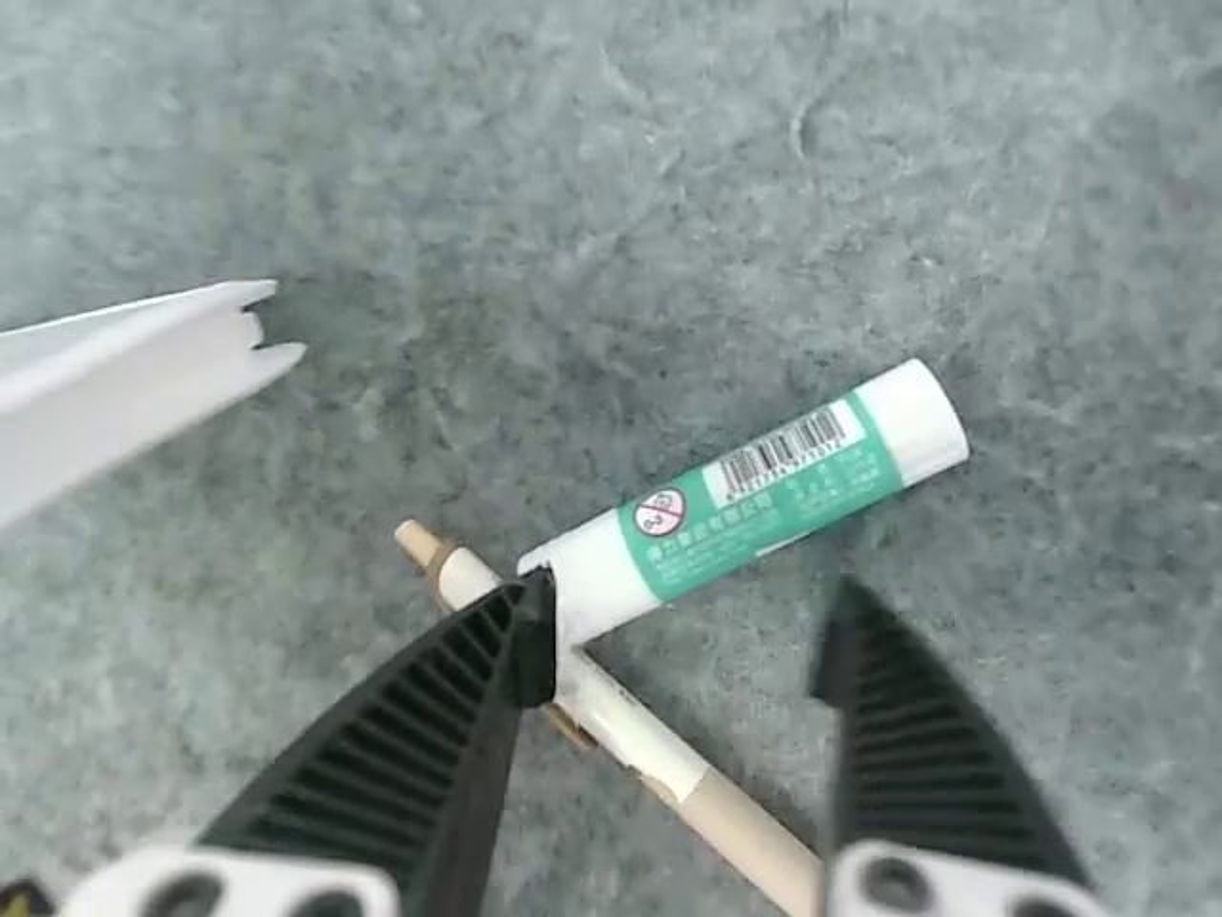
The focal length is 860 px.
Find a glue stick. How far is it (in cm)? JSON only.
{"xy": [863, 447], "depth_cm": 14.8}
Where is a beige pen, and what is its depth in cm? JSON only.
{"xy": [596, 711], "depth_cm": 16.6}
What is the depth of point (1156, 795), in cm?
14.7
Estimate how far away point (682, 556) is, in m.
0.154
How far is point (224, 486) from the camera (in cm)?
20.6
